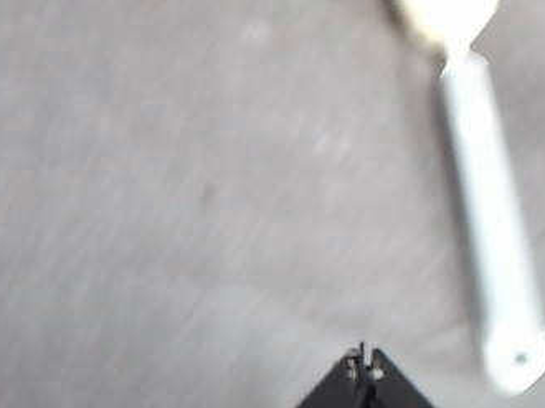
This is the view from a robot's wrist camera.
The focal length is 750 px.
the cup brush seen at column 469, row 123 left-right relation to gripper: right
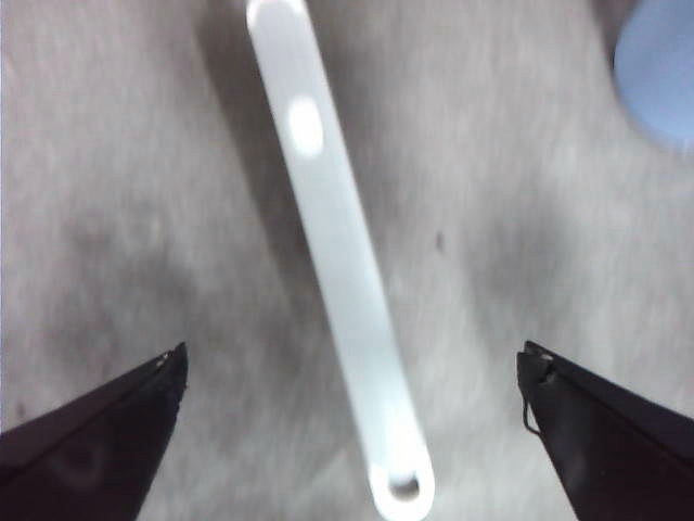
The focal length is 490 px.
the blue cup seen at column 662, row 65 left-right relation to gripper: right
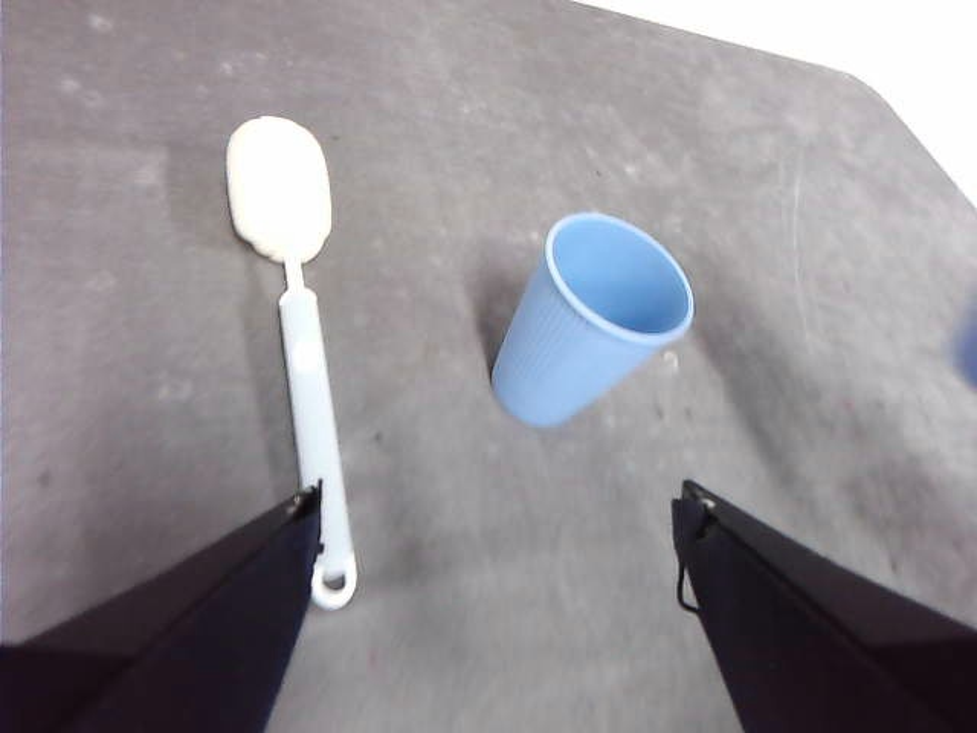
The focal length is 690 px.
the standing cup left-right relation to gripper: right
